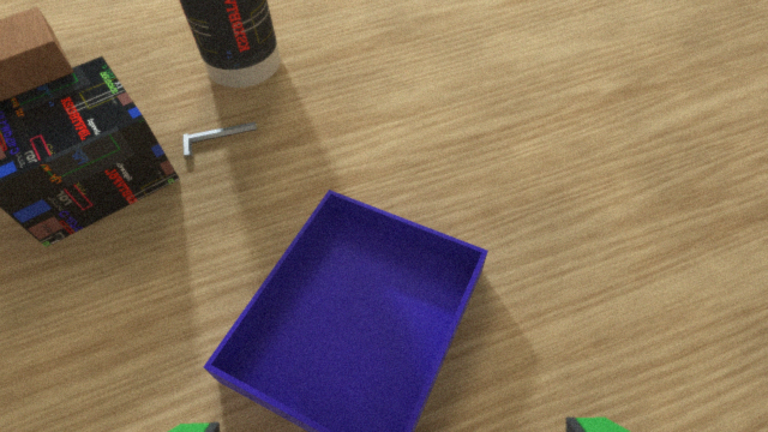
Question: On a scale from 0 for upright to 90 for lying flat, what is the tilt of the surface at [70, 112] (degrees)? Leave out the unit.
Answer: 90

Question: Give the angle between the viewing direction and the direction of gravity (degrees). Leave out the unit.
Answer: 36

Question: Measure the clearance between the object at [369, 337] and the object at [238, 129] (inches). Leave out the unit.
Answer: 3

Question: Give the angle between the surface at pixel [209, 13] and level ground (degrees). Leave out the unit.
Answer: 90

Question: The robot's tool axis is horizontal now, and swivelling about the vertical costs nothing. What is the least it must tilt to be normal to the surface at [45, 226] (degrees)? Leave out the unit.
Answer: 0

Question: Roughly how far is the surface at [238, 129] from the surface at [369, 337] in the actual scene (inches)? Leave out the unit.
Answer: 6

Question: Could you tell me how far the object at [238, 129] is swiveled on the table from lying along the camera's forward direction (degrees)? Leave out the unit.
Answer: 77

